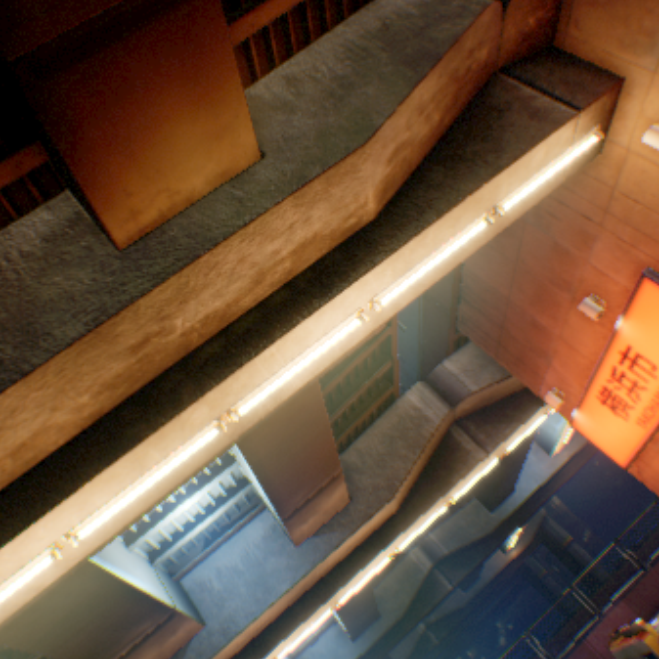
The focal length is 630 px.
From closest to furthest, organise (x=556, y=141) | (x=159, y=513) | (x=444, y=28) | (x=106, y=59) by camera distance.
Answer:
(x=106, y=59) < (x=444, y=28) < (x=556, y=141) < (x=159, y=513)

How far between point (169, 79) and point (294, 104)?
2.34 meters

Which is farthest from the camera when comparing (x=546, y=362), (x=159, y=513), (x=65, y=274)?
(x=546, y=362)

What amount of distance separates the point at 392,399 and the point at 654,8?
14.6 metres

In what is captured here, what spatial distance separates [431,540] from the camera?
132ft

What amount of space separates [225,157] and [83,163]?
181 centimetres

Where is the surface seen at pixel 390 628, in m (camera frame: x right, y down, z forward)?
(3.34, 17.27, 38.60)

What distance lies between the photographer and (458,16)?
8.65 meters

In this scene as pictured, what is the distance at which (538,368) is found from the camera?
1730 cm

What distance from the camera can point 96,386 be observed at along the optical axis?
23.4 feet

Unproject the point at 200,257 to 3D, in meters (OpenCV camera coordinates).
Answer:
(-1.46, -0.83, 6.88)

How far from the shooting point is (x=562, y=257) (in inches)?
533

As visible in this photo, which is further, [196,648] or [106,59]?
[196,648]

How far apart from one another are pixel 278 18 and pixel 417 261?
386 cm

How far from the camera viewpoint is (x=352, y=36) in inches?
343

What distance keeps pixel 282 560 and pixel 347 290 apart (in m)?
12.9

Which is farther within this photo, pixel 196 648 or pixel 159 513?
pixel 196 648

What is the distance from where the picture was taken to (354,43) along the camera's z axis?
8602mm

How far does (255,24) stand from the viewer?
25.9ft

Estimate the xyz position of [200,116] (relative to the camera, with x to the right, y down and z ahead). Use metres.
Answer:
(-1.43, -2.37, 6.65)

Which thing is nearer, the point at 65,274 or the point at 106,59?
the point at 106,59

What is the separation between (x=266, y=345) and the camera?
310 inches

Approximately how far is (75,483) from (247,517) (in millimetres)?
12076
